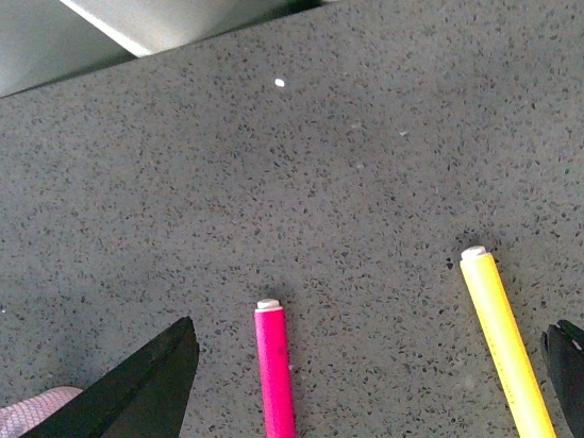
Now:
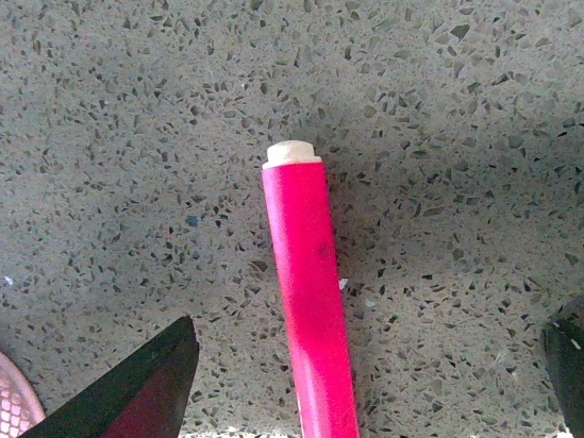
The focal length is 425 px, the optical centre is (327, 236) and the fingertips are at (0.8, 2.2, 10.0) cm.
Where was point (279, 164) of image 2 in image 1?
[262, 311]
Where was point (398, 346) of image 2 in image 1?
[317, 400]
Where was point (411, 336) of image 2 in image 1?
[323, 394]
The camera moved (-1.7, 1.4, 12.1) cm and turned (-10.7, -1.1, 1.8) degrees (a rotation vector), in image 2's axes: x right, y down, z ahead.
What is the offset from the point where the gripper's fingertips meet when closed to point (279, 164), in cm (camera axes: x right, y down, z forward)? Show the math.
Same point in image 1: (262, 311)
Lens distortion: small
Corrected for the turn = (262, 311) rotated by (10.7, 1.1, -1.8) degrees = (272, 233)
Shift in y = 233 - 164 = 69 px
Pixels from centre = 233 - 236 = -3 px
Depth = (focal length * move down - pixels from centre * move ahead) / shift = (425 * 1.4 - (-3) * 12.1) / 69 = (595 - (-36.3)) / 69 = 631.3 / 69 = 9.1 cm
Right of the camera = (x - centre x) * depth / focal length = (279 - 327) * 9.1 / 425 = -1.0 cm
Down from the camera = (y - centre y) * depth / focal length = (164 - 236) * 9.1 / 425 = -1.5 cm
Offset = (right, down, depth) - fingertips = (-1.0, -1.5, 9.1) - (0.8, 2.2, 10.0) = (-1.8, -3.7, -0.9) cm
Between the fingers? no
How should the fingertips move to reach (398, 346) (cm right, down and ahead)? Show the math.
Same point in image 1: (317, 400)
Lens distortion: small
Corrected for the turn = (317, 400) rotated by (10.7, 1.1, -1.8) degrees = (329, 314)
Shift in x = 329 - 398 = -69 px
Pixels from centre = 329 - 327 = 2 px
Depth = (focal length * move right - pixels from centre * move ahead) / shift = (425 * (-1.7) - 2 * 12.1) / (-69) = (-722.5 - 24.2) / (-69) = -746.7 / (-69) = 10.8 cm
Right of the camera = (x - centre x) * depth / focal length = (398 - 327) * 10.8 / 425 = 1.8 cm
Down from the camera = (y - centre y) * depth / focal length = (346 - 236) * 10.8 / 425 = 2.8 cm
Offset = (right, down, depth) - fingertips = (1.8, 2.8, 10.8) - (0.8, 2.2, 10.0) = (1.0, 0.6, 0.8) cm
Between the fingers? yes
